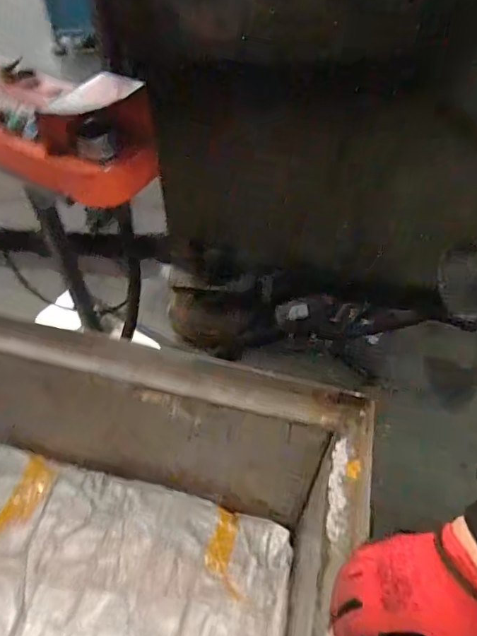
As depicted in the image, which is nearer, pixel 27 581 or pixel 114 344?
pixel 114 344

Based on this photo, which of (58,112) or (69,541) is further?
(69,541)

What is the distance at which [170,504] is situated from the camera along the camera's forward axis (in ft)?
3.16

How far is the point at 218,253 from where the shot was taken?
1.30 metres

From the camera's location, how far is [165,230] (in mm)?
1392

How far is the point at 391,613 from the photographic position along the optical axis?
1.313 ft

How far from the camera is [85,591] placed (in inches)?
35.51

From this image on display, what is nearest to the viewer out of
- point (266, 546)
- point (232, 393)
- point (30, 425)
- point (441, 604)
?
point (441, 604)

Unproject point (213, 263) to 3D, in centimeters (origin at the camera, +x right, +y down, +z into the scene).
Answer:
(-7.4, -16.1, 131.0)

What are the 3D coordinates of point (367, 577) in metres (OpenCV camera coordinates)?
(0.109, 0.218, 0.434)

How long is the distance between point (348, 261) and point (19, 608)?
41.82 inches

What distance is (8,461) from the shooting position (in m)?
1.00

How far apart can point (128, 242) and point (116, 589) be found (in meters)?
0.94

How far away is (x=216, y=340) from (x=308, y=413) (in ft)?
2.69

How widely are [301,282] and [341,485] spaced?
0.86 meters

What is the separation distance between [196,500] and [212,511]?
0.122ft

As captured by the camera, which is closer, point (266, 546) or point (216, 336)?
point (266, 546)

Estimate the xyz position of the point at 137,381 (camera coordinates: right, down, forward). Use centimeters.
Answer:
(-13.7, 8.1, 62.2)

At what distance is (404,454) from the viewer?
1.16m

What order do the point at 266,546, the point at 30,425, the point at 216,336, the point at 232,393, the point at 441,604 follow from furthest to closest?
the point at 216,336 → the point at 266,546 → the point at 30,425 → the point at 232,393 → the point at 441,604

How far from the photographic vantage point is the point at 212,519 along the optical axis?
950 mm

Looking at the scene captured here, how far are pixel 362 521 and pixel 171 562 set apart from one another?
52.2 cm

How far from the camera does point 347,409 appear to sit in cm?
60.6
